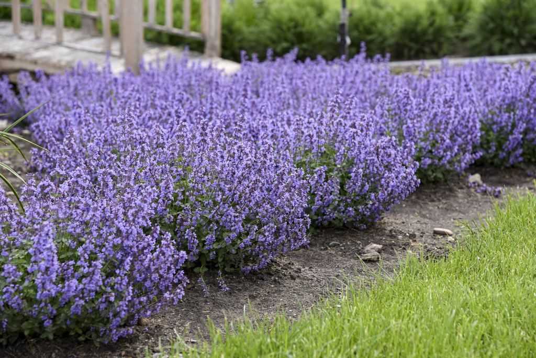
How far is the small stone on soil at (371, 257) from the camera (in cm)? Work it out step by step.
Endpoints: (361, 256), (379, 257)
Actual size ≈ 11.7 cm
Size in the image = √((379 − 361)² + (257 − 256)²) = 18 px
Focal length ≈ 580 px
Distance = focal length × actual size ÷ size in the image = 580 × 11.7 ÷ 18 = 377.0 cm
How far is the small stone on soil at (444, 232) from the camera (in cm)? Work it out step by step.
Endpoints: (432, 230), (453, 233)
Actual size ≈ 14.4 cm
Size in the image = √((453 − 432)² + (233 − 230)²) = 21 px
Distance = focal length × actual size ÷ size in the image = 580 × 14.4 ÷ 21 = 397.7 cm
